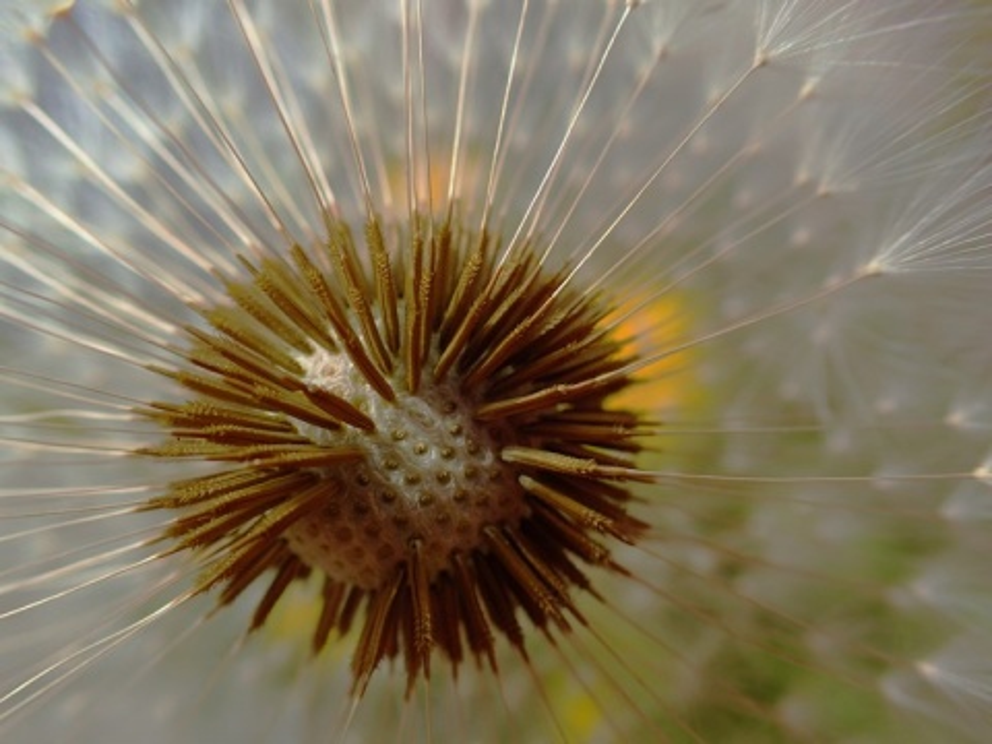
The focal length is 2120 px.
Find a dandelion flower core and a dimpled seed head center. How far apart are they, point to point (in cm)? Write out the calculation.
Dandelion flower core: pixel (406, 445), depth ≈ 6.1 cm
Dimpled seed head center: pixel (404, 480), depth ≈ 6.1 cm
Gap in the image plane ≈ 0.1 cm
Depth gap = 6.1 − 6.1 = 0.0 cm
Total distance = √(gap in the image plane² + depth gap²) = √(0.1² + 0.0²) = 0.1 cm
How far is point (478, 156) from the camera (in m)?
0.072
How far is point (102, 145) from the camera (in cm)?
7.2
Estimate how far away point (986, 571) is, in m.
0.063
